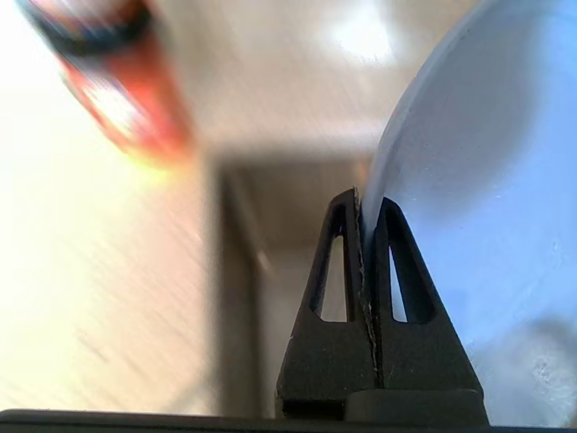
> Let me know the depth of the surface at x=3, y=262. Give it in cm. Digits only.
30.0
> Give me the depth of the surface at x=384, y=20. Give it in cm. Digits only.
34.6
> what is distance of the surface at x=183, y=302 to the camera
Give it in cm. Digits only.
29.1
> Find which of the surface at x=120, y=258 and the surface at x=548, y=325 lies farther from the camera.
surface at x=120, y=258
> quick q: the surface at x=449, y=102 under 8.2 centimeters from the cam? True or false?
false
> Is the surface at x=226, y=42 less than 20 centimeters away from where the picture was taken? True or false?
false
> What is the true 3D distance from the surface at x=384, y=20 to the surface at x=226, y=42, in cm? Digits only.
14.1
